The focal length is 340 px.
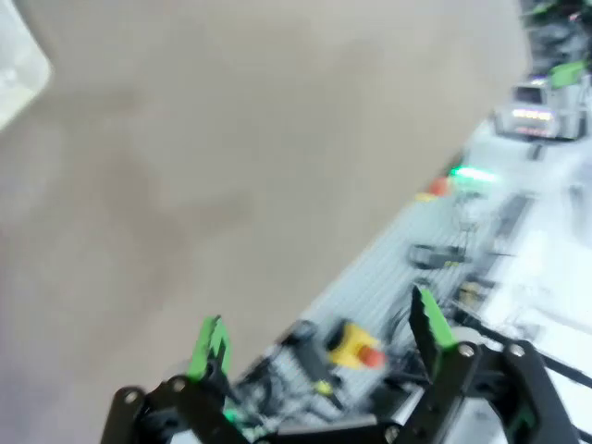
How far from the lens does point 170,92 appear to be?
23.0cm

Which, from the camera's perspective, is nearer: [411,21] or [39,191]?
[39,191]

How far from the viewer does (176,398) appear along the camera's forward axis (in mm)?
90

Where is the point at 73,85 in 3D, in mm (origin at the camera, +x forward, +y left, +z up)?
(187, 160, 101)

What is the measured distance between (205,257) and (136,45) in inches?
7.33

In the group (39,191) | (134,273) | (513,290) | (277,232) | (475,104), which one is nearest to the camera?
(39,191)

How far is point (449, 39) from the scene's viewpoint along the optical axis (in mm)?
385

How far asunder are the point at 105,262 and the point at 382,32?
0.357 meters

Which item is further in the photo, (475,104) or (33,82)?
(475,104)

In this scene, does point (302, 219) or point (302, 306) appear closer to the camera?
point (302, 219)

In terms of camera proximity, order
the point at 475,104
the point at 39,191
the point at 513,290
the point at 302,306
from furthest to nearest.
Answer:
the point at 513,290, the point at 475,104, the point at 302,306, the point at 39,191

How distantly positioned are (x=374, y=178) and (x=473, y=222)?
0.542m

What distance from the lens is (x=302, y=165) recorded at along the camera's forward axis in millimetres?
317

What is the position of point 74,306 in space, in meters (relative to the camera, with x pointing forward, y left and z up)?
(0.229, 0.184, -0.065)

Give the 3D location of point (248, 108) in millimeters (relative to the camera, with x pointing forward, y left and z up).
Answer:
(269, 41, 100)

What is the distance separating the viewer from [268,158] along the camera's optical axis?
0.965 feet

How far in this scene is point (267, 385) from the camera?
0.528 m

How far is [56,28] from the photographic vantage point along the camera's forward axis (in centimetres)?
16.4

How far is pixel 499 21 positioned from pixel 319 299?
1.905 ft

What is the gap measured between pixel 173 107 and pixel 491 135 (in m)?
0.679

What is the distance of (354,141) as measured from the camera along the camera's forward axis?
13.53 inches

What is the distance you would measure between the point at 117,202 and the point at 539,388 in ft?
0.892

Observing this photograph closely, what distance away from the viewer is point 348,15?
29.1 cm
